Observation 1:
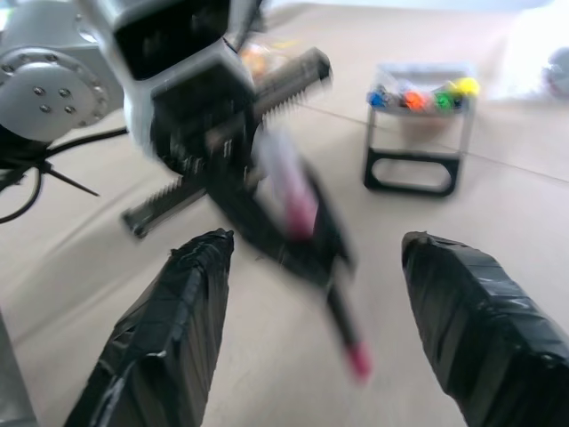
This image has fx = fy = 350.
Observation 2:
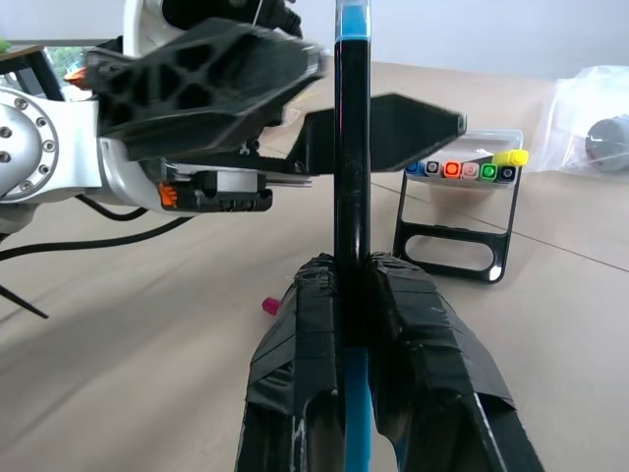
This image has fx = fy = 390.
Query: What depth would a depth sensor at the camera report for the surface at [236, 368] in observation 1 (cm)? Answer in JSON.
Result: {"result_cm": 21.5}
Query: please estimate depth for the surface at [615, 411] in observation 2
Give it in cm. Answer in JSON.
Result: {"result_cm": 18.4}
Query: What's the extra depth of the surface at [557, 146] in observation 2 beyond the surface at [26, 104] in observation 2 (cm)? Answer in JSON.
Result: {"result_cm": 18.5}
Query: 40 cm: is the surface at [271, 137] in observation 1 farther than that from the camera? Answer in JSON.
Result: {"result": false}
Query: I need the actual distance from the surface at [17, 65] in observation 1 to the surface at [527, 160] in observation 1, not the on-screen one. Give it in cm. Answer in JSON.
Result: {"result_cm": 35.9}
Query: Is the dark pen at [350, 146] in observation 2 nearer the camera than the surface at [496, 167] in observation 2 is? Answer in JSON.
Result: {"result": true}
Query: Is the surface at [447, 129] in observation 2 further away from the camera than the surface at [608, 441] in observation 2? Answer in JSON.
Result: {"result": false}
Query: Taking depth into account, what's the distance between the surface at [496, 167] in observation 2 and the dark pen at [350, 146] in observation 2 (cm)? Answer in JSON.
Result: {"result_cm": 17.7}
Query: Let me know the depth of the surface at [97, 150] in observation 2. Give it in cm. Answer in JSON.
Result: {"result_cm": 16.7}
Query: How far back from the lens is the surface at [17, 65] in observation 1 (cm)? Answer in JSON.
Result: {"result_cm": 17.5}
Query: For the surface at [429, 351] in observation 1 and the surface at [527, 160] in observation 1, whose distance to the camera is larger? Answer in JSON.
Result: {"result": "surface at [527, 160] in observation 1"}
